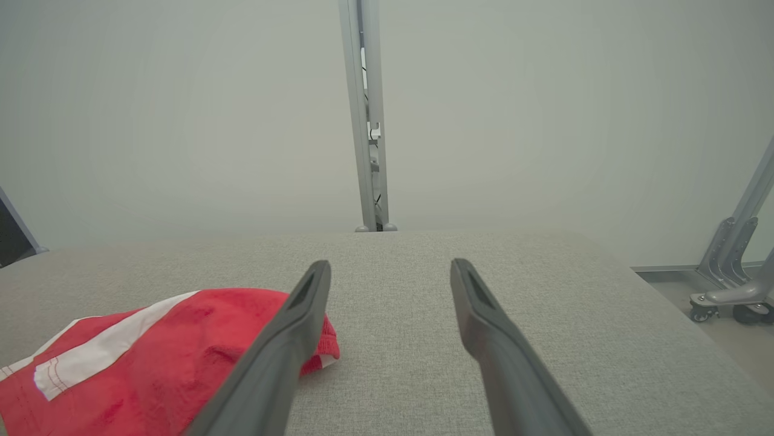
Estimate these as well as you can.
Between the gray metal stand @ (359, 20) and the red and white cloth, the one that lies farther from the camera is the gray metal stand.
